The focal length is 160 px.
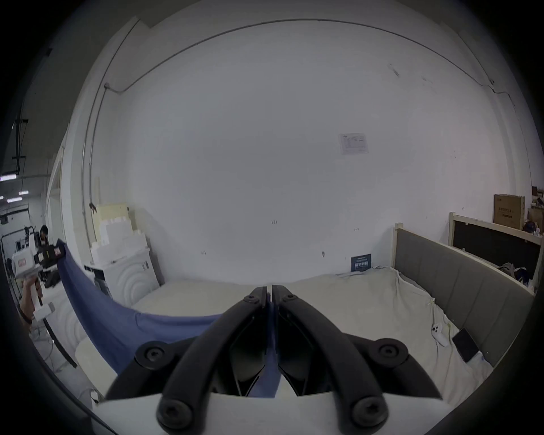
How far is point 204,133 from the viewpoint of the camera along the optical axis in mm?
1148

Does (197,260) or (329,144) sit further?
(197,260)

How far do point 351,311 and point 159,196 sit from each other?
174.9 centimetres

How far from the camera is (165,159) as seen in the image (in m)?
1.223

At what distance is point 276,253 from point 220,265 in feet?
1.635

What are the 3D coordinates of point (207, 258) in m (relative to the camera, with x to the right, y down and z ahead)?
(-0.557, 0.354, 1.292)

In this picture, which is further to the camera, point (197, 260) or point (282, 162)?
point (197, 260)

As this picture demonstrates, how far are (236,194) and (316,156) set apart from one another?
653mm

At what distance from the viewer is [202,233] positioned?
1.267 m

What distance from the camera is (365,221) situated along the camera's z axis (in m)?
1.093

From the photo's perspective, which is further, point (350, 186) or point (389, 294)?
point (350, 186)

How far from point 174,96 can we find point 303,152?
1424mm

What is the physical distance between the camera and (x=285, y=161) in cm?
111.3

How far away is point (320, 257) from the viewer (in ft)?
3.835

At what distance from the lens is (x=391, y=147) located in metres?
0.985

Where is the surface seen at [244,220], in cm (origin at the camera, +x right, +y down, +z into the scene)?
(-21.2, 1.7, 120.5)

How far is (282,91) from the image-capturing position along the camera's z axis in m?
1.036

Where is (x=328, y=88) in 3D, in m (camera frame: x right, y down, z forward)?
(0.458, -1.052, 0.986)

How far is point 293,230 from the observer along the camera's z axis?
1170mm

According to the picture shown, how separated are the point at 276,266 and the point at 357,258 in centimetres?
63.9

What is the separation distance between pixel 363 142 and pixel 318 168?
43.9 cm
